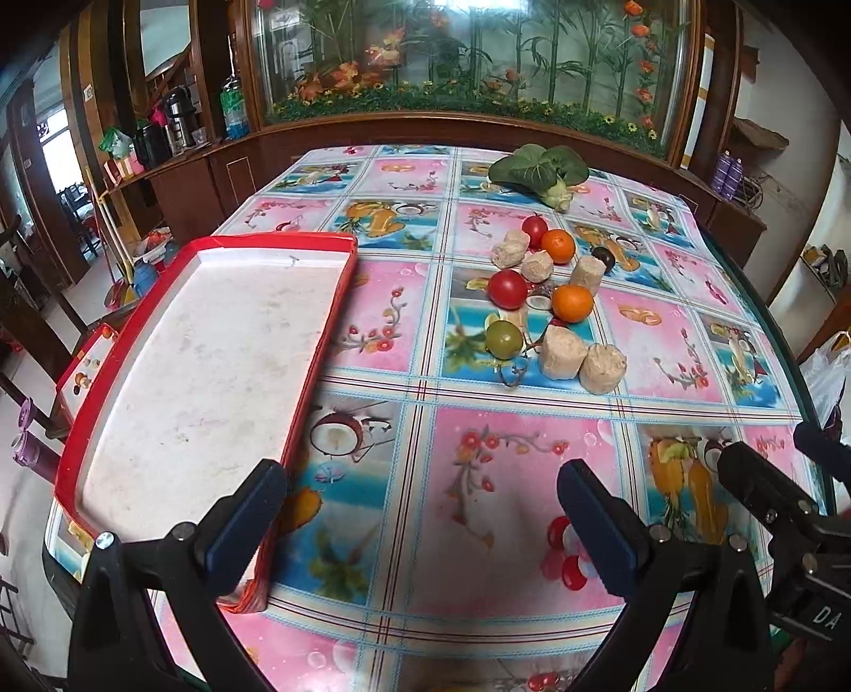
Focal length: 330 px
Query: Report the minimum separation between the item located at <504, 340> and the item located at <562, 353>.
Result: approximately 0.5 inches
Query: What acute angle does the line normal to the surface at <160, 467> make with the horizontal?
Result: approximately 89°
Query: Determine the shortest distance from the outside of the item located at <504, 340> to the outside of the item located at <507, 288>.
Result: approximately 1.2 inches
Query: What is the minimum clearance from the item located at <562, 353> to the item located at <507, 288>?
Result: approximately 1.7 inches
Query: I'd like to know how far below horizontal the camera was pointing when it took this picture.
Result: approximately 49°
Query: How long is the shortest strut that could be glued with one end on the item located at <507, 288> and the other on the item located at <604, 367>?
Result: approximately 2.7 inches
